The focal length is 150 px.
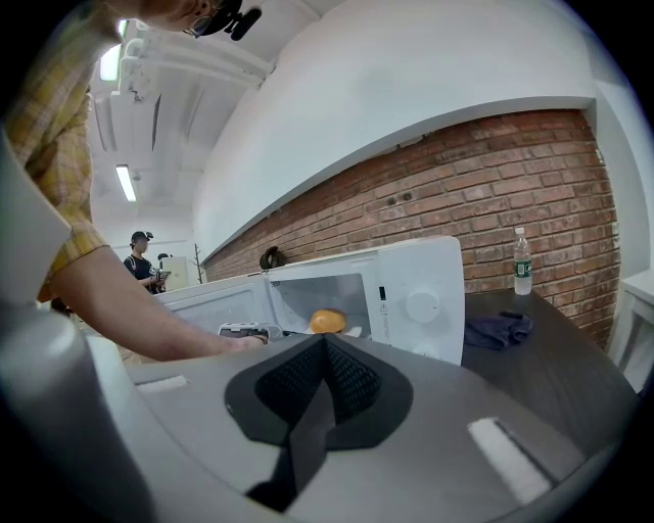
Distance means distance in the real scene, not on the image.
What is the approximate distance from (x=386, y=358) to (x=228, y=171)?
6.898 feet

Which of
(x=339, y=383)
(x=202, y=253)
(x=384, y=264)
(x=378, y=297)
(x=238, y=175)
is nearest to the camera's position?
(x=339, y=383)

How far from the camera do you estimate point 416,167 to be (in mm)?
553

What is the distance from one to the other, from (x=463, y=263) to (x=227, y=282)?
2.637ft

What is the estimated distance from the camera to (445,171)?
488 millimetres

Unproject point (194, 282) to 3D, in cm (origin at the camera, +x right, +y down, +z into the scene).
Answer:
(-353.7, 63.2, 336.0)

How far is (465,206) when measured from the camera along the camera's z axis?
1.530 feet

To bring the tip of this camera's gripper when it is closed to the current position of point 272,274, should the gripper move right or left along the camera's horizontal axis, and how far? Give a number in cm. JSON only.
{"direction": "left", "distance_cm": 14.1}

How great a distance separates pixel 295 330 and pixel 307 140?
0.913 metres

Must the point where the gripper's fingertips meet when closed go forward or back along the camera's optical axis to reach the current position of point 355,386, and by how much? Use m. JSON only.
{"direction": "back", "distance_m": 0.037}

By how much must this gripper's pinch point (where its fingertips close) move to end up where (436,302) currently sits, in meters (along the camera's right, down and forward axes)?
(0.130, -0.003, 0.042)

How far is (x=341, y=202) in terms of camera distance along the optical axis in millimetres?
808

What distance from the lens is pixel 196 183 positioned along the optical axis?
2712mm

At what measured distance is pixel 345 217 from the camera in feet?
2.642

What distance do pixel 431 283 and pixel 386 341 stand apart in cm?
12.8

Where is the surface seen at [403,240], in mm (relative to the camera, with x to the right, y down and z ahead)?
(337, -81, 642)

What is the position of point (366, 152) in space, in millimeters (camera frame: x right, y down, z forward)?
(173, -469, 593)

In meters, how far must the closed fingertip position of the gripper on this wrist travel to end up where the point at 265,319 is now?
0.353

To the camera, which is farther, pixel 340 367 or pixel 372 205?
pixel 372 205

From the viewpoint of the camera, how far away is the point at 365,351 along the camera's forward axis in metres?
0.080

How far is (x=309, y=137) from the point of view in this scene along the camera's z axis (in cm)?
70.9

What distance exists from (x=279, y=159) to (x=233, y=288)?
2.940 ft

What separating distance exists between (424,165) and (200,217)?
12.129ft

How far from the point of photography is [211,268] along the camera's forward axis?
302.8cm

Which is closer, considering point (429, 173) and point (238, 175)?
point (429, 173)

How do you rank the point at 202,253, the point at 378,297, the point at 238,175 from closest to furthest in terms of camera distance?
the point at 378,297
the point at 238,175
the point at 202,253

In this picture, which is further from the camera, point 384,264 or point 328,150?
point 328,150
